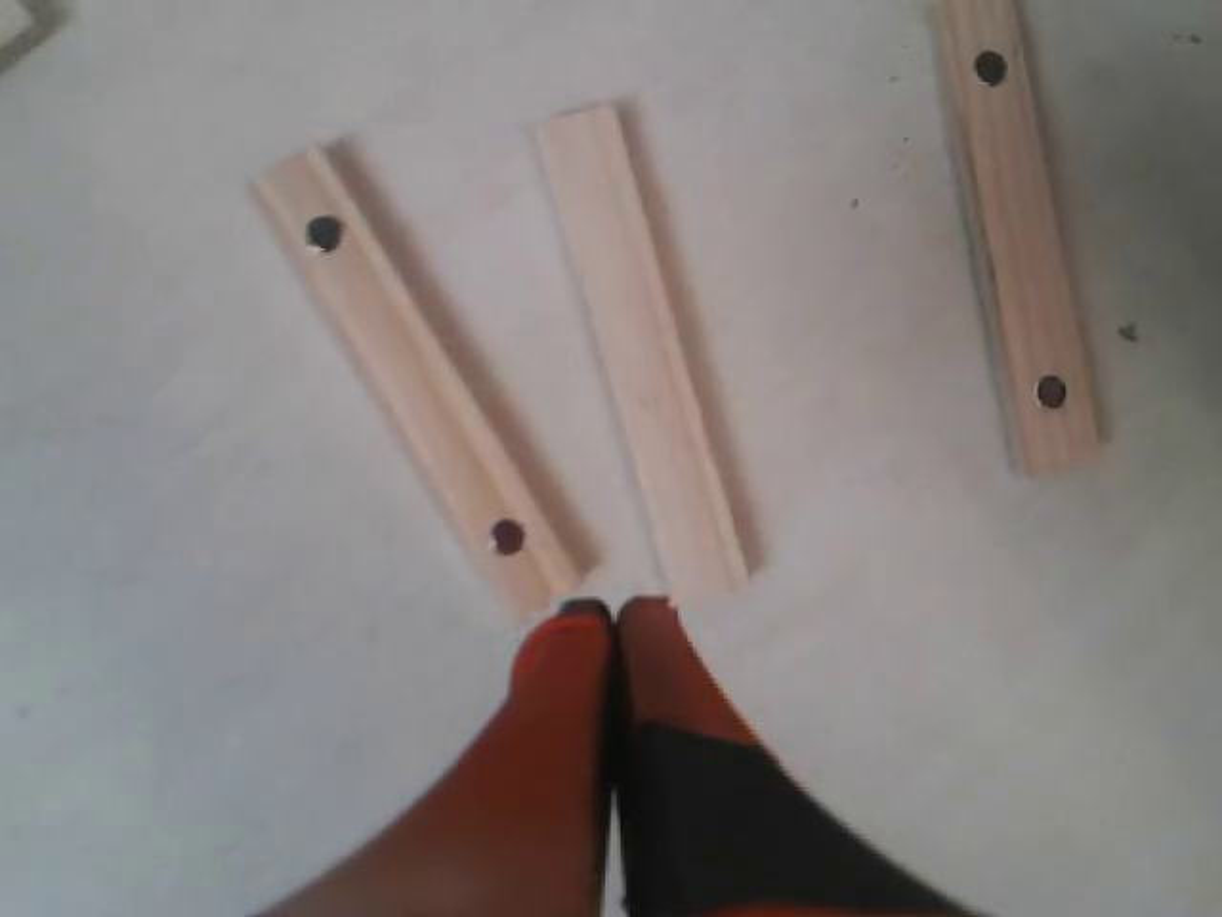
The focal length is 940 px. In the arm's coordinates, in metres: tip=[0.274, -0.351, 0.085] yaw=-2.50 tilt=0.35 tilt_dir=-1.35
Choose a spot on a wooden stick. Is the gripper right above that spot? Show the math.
Wooden stick: pixel (308, 205)
Where the gripper would land: (558, 548)
Gap right in the image ≈ -0.053 m
Gap up in the image ≈ 0.073 m
Image right, in the arm's axes = (cos(yaw), sin(yaw)) = (cos(-2.50), sin(-2.50)) = (-0.801, -0.598)
Image up, in the arm's axes = (-sin(yaw), cos(yaw)) = (0.598, -0.801)
Move = gap right * image right + gap up * image up = -0.053 * (-0.801, -0.598) + 0.073 * (0.598, -0.801) = (0.086, -0.027) m
Goal = tip + move = (0.274, -0.351) + (0.086, -0.027) = (0.360, -0.378) m
Length of the move = sqrt(0.086^2 + (-0.027)^2) = 0.090 m
Lined up (within 0.02 m)? 0.090 >= 0.02, so no
